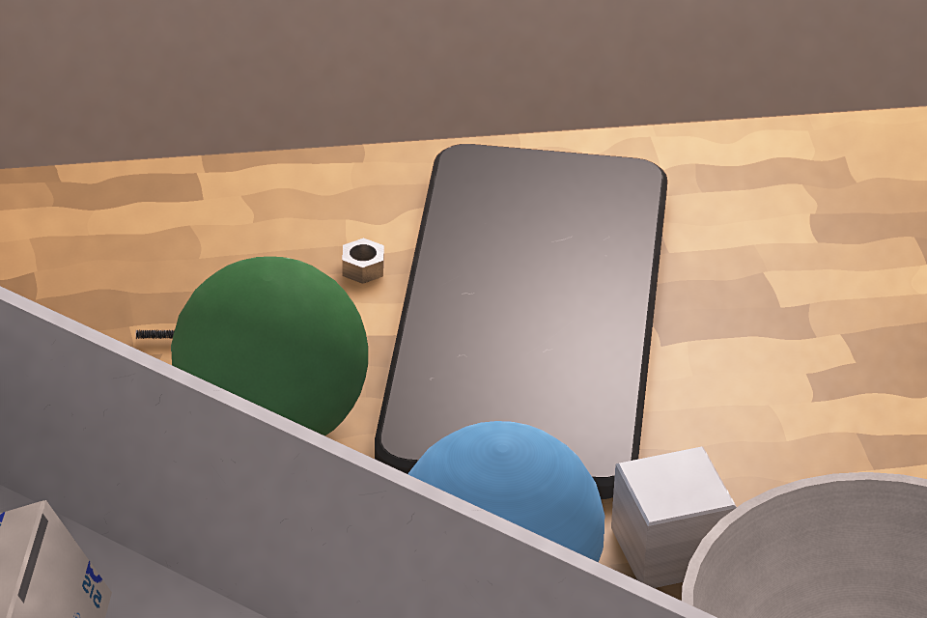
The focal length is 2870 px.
Estimate how far from the lens the nut at (364, 254) is. (in centimeters) 90.4
is the phone at (529, 303) closer than 50 centimeters to the camera
Answer yes or no. no
Let me know the depth of the point at (656, 270). (in centimeters) 89.4
Is the cube at (666, 512) located more distant from the camera compared to the point at (765, 230)? Answer yes or no. no
Please report the distance between the lens and the ball at (276, 340). (in centimeters) 79.8
Let me check the distance from the point at (765, 230) to the nut at (364, 254). (in centimeters) 13.0
In this picture, how far from the camera is the point at (669, 108)? (in centimeters) 131.3
